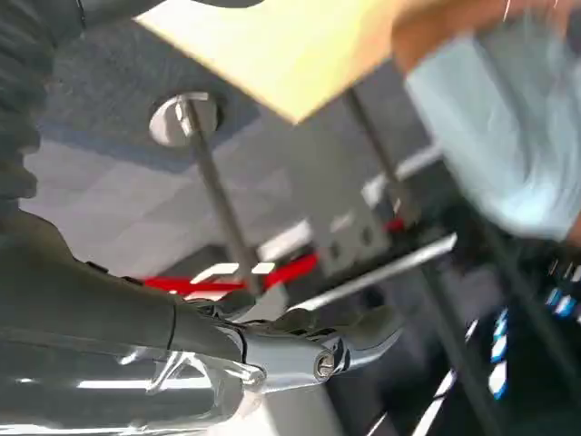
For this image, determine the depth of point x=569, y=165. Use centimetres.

~58.2cm

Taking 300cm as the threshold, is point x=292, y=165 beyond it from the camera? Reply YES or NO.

NO

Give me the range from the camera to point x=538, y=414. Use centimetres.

~283.5cm

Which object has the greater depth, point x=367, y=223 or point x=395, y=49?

point x=367, y=223

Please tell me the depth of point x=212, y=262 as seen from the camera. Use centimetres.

~316.3cm

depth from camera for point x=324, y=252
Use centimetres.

~113.2cm

